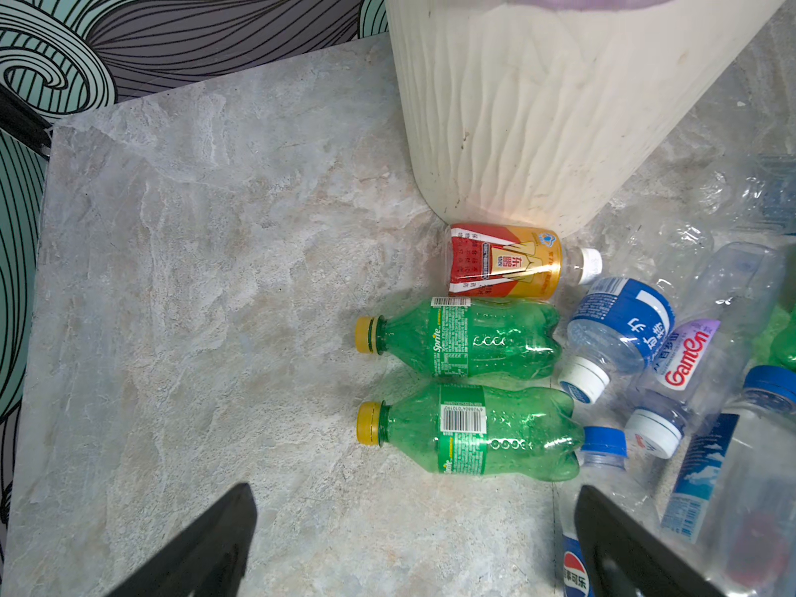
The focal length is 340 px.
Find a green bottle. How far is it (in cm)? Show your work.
Location: (465, 430)
Endpoints: (357, 420), (583, 437)
Size in the image = sqrt((583 - 357)**2 + (437 - 420)**2) = 227 px
Real size ~ 16.1 cm
Distance = focal length * real size / size in the image = 340 * 16.1 / 227 = 24.1 cm
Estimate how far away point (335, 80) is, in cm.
42.4
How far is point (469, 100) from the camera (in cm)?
19.8
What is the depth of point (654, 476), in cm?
26.8
